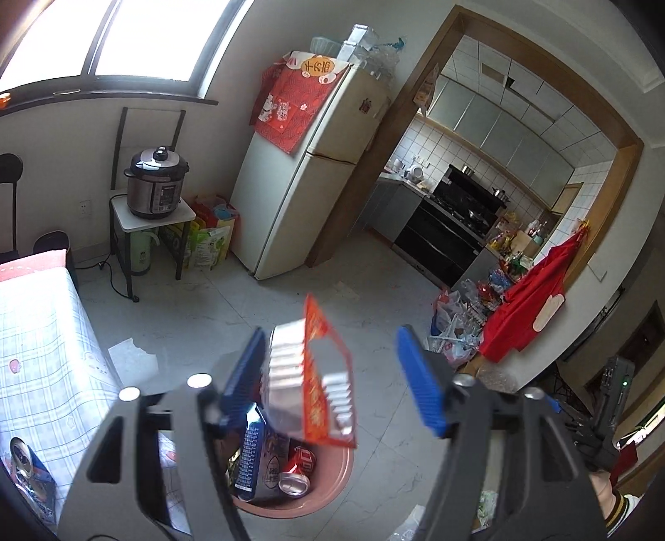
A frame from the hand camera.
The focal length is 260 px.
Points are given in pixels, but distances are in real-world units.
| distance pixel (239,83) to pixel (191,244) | 0.97 m. |
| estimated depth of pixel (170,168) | 0.84 m. |
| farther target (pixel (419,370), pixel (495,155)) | Pixel (495,155). |
